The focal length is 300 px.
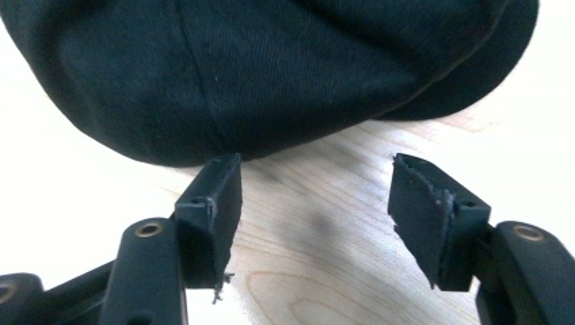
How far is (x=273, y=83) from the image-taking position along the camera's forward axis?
100 millimetres

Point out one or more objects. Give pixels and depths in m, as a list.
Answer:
- cap (271, 69): 0.099 m

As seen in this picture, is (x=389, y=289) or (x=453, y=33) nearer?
(x=453, y=33)

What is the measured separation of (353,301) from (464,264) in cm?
6.8

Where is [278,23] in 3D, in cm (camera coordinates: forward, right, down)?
(9.6, -0.2, -4.6)

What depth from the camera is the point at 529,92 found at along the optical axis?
16.5 centimetres

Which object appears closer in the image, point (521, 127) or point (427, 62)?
point (427, 62)

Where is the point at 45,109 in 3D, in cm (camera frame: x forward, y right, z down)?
(15.9, -13.1, -3.0)

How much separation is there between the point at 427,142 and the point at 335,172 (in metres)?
0.052

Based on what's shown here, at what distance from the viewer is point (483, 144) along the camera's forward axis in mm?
154

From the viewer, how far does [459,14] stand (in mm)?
88

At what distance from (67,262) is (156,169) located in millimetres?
57

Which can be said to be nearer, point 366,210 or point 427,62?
point 427,62

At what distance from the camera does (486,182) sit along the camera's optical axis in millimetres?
147

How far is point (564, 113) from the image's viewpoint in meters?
0.160

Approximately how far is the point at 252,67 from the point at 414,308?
0.121 meters

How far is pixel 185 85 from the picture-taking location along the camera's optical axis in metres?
0.104

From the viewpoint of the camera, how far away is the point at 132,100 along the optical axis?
10.9 cm
